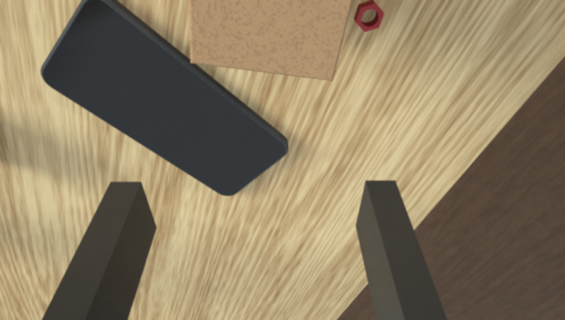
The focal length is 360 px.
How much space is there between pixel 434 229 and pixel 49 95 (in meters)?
1.468

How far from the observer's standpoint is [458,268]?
1.612 m

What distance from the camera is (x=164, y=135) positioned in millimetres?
230

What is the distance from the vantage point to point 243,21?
11.6 centimetres

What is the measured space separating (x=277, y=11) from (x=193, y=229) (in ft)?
0.745

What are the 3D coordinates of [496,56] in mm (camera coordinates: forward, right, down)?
(206, 122, -59)

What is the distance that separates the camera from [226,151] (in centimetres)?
23.8

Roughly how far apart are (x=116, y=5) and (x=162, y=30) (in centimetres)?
2.4

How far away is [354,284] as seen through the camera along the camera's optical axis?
0.357 metres

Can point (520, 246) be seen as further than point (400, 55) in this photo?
Yes

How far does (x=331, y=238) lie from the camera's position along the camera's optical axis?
1.019 feet

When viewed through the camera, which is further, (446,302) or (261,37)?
(446,302)

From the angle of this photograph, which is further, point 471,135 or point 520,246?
point 520,246

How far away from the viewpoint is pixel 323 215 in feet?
0.958

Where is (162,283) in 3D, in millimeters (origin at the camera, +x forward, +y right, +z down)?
(354, -118, 121)

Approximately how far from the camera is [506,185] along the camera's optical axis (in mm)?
1285

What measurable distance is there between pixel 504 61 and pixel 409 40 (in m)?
0.059
